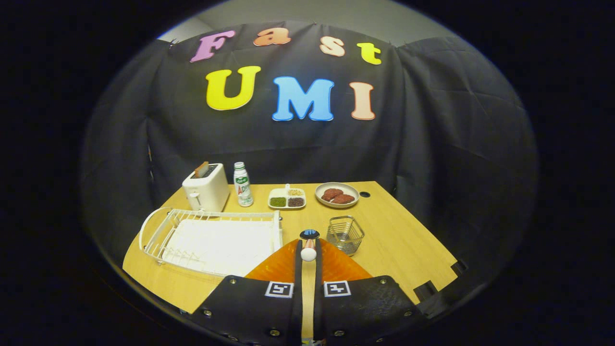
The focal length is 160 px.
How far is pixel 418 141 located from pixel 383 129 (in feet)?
0.845

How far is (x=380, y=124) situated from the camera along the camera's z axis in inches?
36.16

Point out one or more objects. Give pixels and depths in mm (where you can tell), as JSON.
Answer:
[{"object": "orange plate", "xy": [339, 265]}, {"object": "white dish rack", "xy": [211, 238], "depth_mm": 372}, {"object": "spoon", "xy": [308, 254]}, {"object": "small wire basket", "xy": [345, 234]}, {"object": "white toaster", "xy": [206, 187], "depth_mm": 430}, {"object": "milk bottle", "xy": [242, 184], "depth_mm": 531}]

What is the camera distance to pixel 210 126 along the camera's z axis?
2.179 feet

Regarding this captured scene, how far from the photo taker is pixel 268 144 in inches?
31.77

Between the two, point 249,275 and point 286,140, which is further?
point 286,140

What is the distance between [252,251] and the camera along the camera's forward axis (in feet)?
1.163

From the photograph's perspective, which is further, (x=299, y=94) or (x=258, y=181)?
(x=258, y=181)

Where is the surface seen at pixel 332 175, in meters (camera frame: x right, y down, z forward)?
(0.128, -0.030, 0.972)

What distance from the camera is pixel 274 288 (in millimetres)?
62

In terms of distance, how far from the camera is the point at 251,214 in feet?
1.428

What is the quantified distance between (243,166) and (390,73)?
3.944 ft

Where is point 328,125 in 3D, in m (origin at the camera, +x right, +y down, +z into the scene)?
(0.099, -0.355, 0.856)

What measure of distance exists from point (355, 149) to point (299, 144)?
0.360 meters

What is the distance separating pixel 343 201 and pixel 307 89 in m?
0.702

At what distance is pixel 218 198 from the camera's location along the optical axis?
0.499 meters

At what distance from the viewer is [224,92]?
0.619 metres

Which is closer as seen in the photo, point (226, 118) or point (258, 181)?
point (226, 118)
